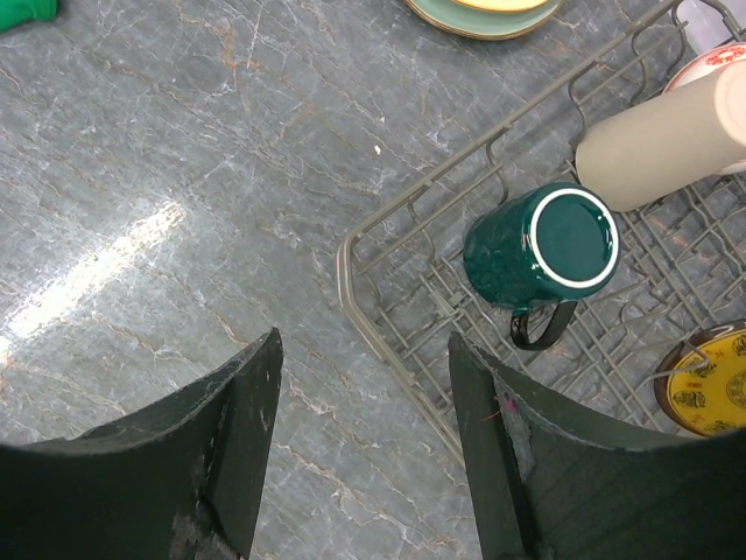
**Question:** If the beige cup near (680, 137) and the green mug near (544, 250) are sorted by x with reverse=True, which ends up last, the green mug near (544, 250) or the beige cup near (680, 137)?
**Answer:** The green mug.

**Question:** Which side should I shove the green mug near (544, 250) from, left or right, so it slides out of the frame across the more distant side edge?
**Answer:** Right.

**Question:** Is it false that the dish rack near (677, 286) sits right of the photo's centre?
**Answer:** No.

